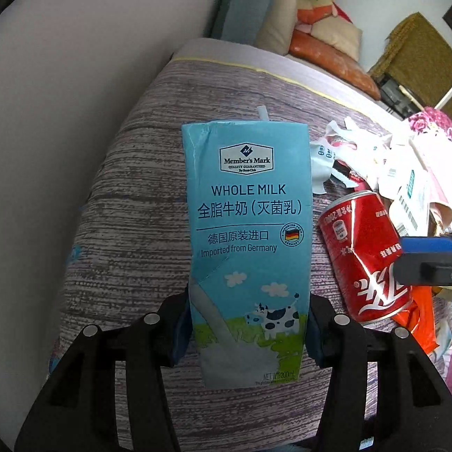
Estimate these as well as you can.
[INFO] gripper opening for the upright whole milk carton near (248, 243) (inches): 1.8
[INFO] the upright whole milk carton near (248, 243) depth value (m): 0.079
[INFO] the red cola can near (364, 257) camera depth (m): 0.136
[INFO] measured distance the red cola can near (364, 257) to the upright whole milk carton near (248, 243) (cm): 10.3
